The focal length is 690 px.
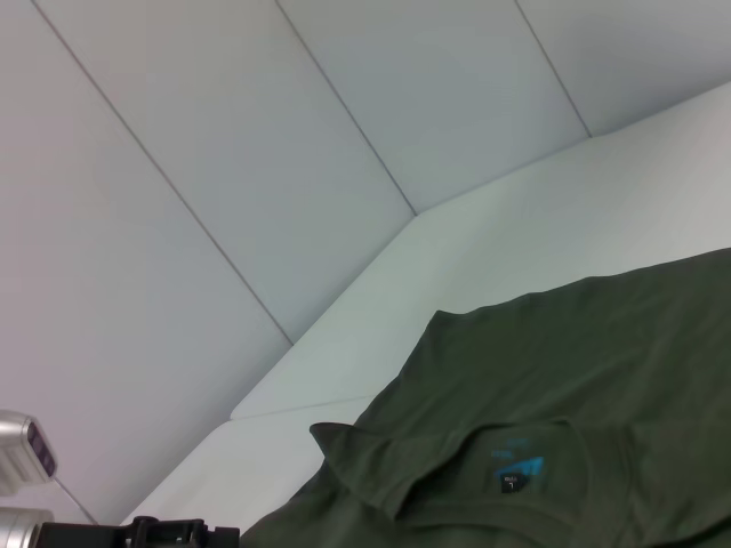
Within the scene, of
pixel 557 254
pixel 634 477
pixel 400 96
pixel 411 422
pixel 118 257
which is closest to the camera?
pixel 634 477

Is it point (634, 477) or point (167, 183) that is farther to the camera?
point (167, 183)

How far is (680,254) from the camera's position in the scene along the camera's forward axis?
603 mm

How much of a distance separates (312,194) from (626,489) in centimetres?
93.1

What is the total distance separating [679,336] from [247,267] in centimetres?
77.4

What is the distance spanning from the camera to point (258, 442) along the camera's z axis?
84.5 cm

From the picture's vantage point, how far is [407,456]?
56.8 cm

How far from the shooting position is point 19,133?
96.8cm

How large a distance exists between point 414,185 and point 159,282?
54.1cm

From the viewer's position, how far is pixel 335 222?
4.154 feet

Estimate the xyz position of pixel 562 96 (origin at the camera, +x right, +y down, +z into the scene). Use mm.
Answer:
(296, -282, 1085)

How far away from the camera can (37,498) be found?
0.91 m

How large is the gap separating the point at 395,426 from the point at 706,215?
0.34m

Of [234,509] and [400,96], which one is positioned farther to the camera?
[400,96]

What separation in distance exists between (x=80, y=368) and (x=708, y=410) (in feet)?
2.69

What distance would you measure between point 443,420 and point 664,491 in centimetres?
24.6

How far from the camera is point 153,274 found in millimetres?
1046

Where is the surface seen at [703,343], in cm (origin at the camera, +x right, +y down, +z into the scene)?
(22.3, 4.4, 47.1)

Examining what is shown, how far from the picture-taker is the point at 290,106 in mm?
1251

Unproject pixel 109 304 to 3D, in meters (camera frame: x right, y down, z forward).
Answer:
(-0.378, 0.039, 1.001)

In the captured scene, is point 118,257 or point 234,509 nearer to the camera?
point 234,509

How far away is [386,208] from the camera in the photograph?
1349 millimetres

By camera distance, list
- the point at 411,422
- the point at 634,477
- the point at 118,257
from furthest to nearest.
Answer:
the point at 118,257, the point at 411,422, the point at 634,477
